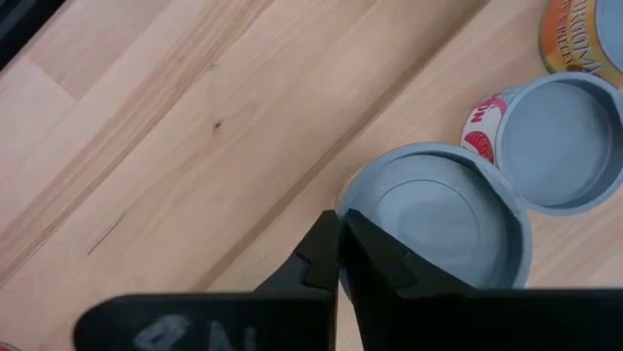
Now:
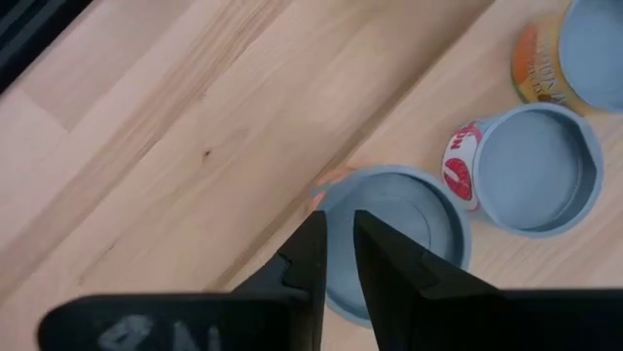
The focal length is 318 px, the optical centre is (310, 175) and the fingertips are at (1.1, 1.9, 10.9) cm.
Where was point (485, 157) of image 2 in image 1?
[508, 130]
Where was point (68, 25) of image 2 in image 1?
out of view
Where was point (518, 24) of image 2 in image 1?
out of view
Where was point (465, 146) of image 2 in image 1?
[488, 119]
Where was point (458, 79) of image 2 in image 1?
[481, 48]
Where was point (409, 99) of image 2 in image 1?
[429, 70]
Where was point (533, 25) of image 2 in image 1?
out of view
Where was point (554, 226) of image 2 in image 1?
[579, 203]
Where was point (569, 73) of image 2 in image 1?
[605, 40]
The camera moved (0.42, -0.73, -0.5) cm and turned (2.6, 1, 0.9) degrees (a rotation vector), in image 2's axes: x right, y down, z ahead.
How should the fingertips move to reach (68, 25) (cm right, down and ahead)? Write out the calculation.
Match in image 1: out of view, so can't triangulate
Depth ≈ 21.1 cm
Right of the camera ≈ -16.3 cm
Down from the camera ≈ -10.1 cm
From the fingertips = (right, down, depth) − fingertips = (-16.3, -10.1, 21.1) − (1.1, 1.9, 10.9) = (-17.4, -12.0, 10.2) cm
Would closing now pinch that exact spot? no
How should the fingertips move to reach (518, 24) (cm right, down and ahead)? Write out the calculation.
Match in image 1: out of view, so can't triangulate
Depth ≈ 17.7 cm
Right of the camera ≈ 11.8 cm
Down from the camera ≈ -8.5 cm
From the fingertips = (right, down, depth) − fingertips = (11.8, -8.5, 17.7) − (1.1, 1.9, 10.9) = (10.7, -10.4, 6.8) cm
Would closing now pinch that exact spot? no
